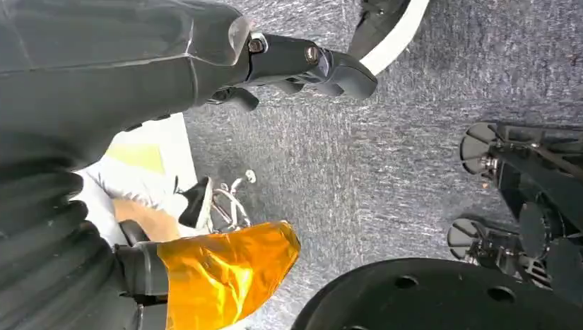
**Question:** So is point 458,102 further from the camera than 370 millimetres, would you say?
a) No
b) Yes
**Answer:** b) Yes

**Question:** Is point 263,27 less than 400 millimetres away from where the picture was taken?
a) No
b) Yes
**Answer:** a) No

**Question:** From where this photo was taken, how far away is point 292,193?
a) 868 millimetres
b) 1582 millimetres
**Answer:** a) 868 millimetres

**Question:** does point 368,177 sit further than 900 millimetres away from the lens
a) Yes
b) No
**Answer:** b) No

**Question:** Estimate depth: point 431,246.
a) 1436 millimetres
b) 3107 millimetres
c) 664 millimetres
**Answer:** c) 664 millimetres

